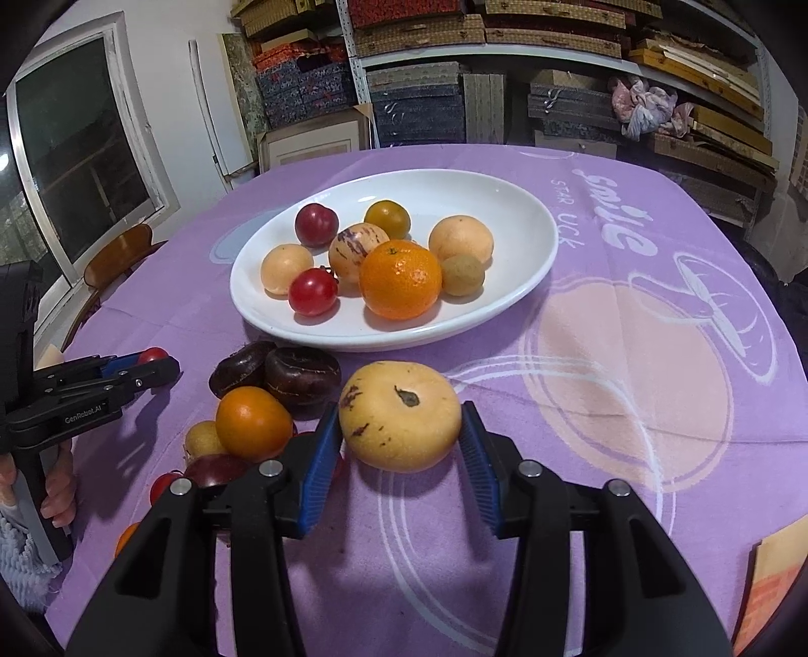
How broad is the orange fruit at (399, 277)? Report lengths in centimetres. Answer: About 4.6 cm, judging by the image.
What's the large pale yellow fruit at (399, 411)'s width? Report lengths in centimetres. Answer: Something like 4.4 cm.
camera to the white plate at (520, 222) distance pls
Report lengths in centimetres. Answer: Somewhere near 23.1 cm.
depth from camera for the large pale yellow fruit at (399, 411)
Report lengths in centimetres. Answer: Approximately 10.2 cm.
